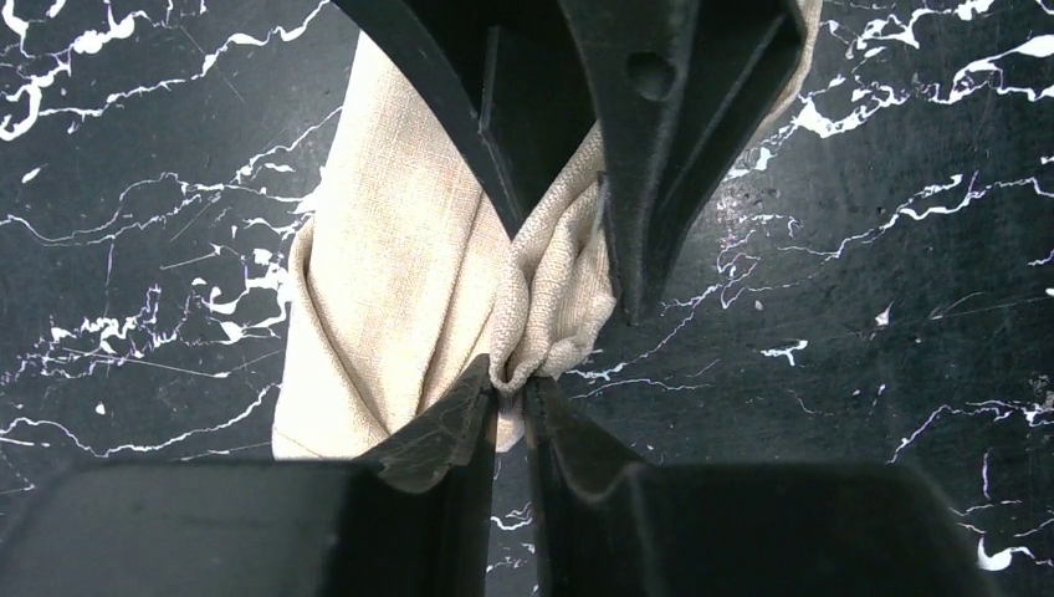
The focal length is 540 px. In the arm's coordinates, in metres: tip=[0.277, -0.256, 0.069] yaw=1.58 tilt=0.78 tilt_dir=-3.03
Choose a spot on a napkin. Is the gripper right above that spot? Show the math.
Napkin: pixel (387, 249)
Going straight down, the gripper lands at: (508, 367)
Gap right in the picture ≈ -0.048 m
Gap up in the picture ≈ 0.032 m
Picture right, in the arm's axes = (cos(yaw), sin(yaw)) = (cos(1.58), sin(1.58)) = (-0.009, 1.000)
Picture up, in the arm's axes = (-sin(yaw), cos(yaw)) = (-1.000, -0.009)
Move = gap right × picture right + gap up × picture up = -0.048 × (-0.009, 1.000) + 0.032 × (-1.000, -0.009) = (-0.032, -0.048) m
New position = tip + move = (0.277, -0.256) + (-0.032, -0.048) = (0.245, -0.304) m
Distance to move = √((-0.032)² + (-0.048)²) = 0.058 m
Lined up (within 0.02 m)? 0.058 ≥ 0.02, so no
